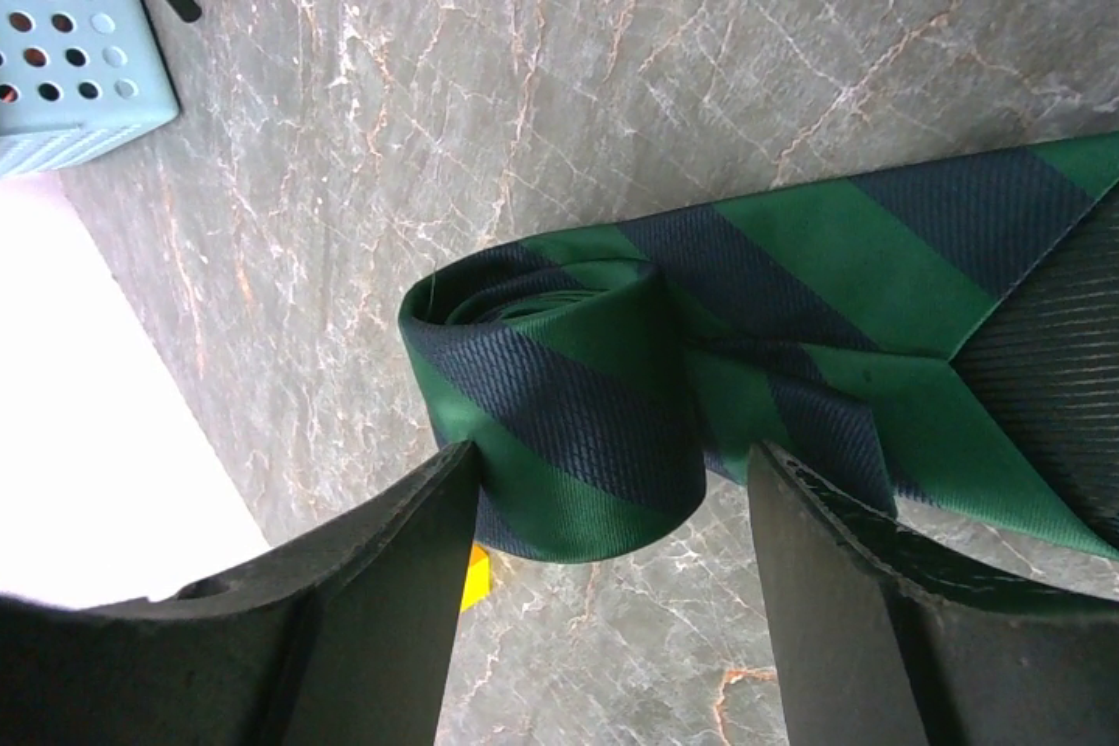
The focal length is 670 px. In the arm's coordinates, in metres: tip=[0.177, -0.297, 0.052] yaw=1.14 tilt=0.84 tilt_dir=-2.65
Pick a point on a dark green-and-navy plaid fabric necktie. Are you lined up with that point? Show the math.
Dark green-and-navy plaid fabric necktie: pixel (975, 322)
Where the gripper would land, going straight down: (612, 458)
Error right in the picture ≈ 0.059 m
Error up in the picture ≈ 0.036 m
Picture right, in the arm's axes = (cos(yaw), sin(yaw)) = (cos(1.14), sin(1.14)) = (0.418, 0.909)
Picture up, in the arm's axes = (-sin(yaw), cos(yaw)) = (-0.909, 0.418)
Move = error right * picture right + error up * picture up = 0.059 * (0.418, 0.909) + 0.036 * (-0.909, 0.418) = (-0.008, 0.069) m
Target = tip + move = (0.177, -0.297) + (-0.008, 0.069) = (0.169, -0.228) m
Distance to move = sqrt((-0.008)^2 + 0.069^2) = 0.069 m
Lined up (within 0.02 m)? 0.069 >= 0.02, so no
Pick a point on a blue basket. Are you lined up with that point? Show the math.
Blue basket: pixel (59, 69)
Where the gripper would land, going straight down: (612, 458)
Error right in the picture ≈ -0.339 m
Error up in the picture ≈ 0.083 m
Picture right, in the arm's axes = (cos(yaw), sin(yaw)) = (cos(1.14), sin(1.14)) = (0.418, 0.909)
Picture up, in the arm's axes = (-sin(yaw), cos(yaw)) = (-0.909, 0.418)
Move = error right * picture right + error up * picture up = -0.339 * (0.418, 0.909) + 0.083 * (-0.909, 0.418) = (-0.217, -0.273) m
Target = tip + move = (0.177, -0.297) + (-0.217, -0.273) = (-0.040, -0.570) m
Distance to move = sqrt((-0.217)^2 + (-0.273)^2) = 0.349 m
Lined up (within 0.02 m)? 0.349 >= 0.02, so no
